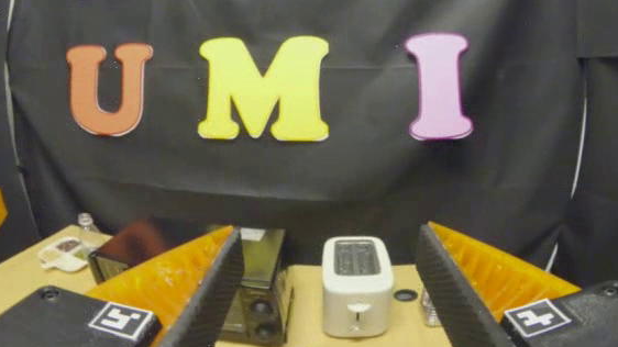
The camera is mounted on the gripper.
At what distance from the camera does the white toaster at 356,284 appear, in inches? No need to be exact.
about 23 inches

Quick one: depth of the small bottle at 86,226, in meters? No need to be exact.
about 0.64 meters

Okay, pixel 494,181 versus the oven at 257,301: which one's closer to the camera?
the oven at 257,301

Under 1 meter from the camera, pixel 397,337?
yes

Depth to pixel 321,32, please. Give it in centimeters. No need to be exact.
about 84 centimeters

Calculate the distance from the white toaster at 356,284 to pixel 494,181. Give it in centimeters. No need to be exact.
about 56 centimeters

